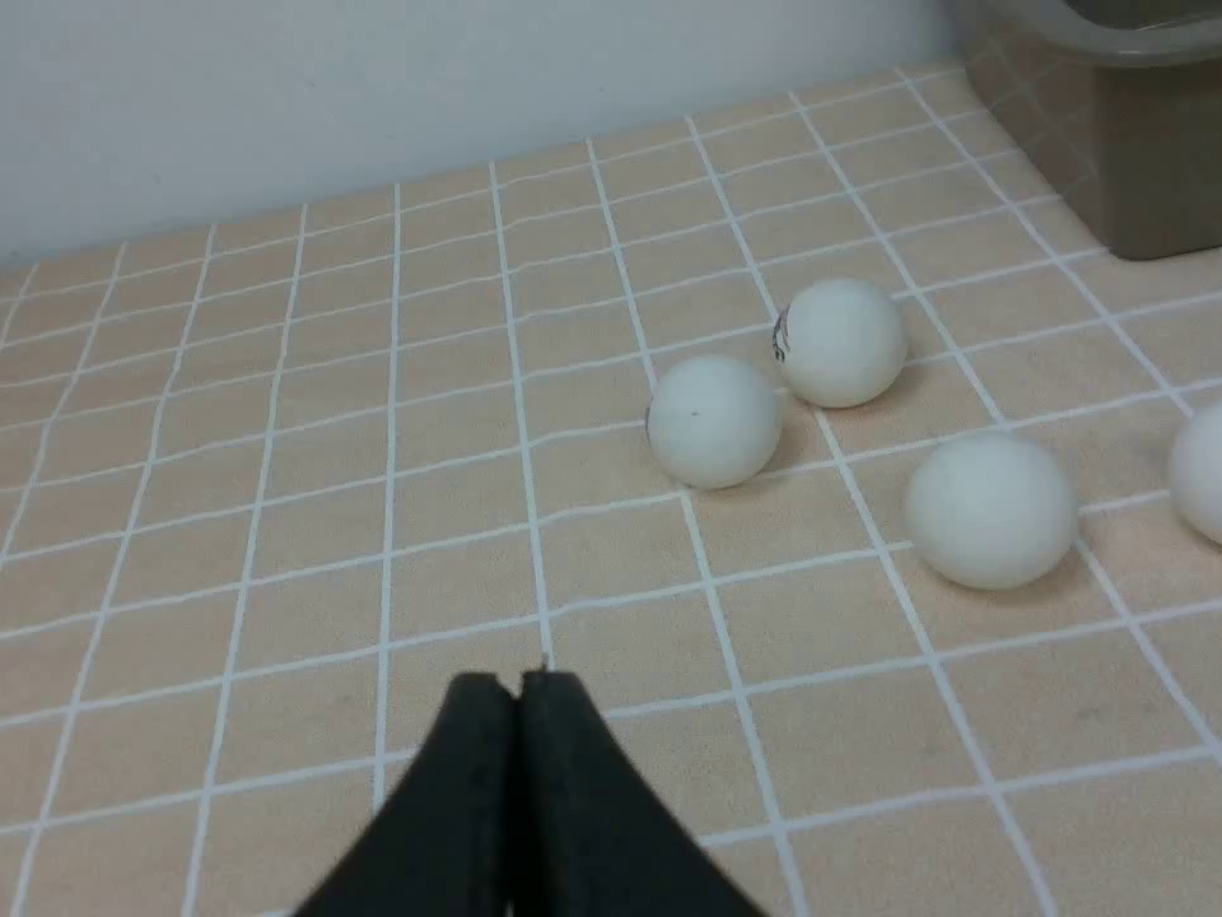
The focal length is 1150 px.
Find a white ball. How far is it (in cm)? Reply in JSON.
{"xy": [988, 492], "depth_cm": 27.8}
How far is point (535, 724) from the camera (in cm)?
10.2
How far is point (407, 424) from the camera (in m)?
0.412
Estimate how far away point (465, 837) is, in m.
0.084
